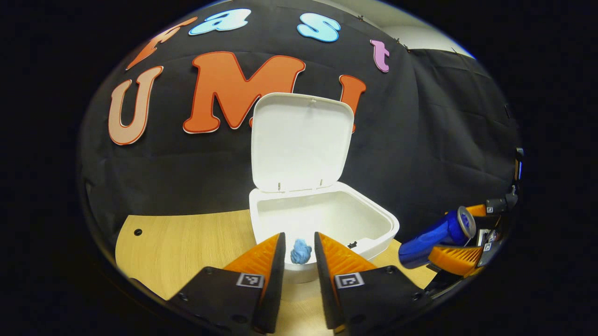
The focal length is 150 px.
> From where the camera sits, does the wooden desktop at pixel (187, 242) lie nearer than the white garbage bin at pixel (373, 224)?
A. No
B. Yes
A
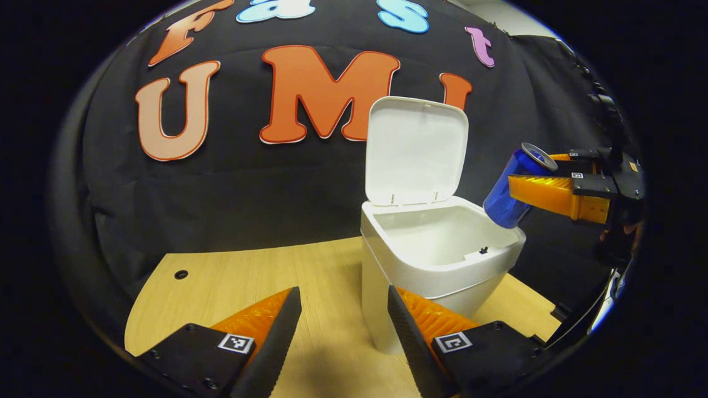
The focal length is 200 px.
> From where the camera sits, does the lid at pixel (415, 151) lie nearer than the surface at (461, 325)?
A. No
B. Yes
A
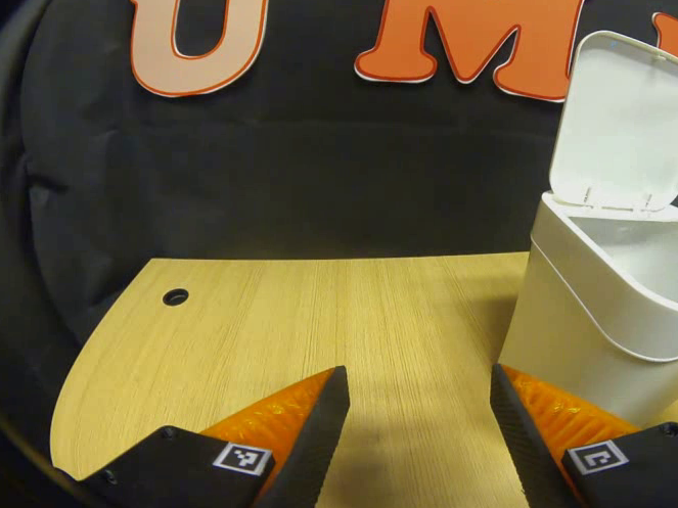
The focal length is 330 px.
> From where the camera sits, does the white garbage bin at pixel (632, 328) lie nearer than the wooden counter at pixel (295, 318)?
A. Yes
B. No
A
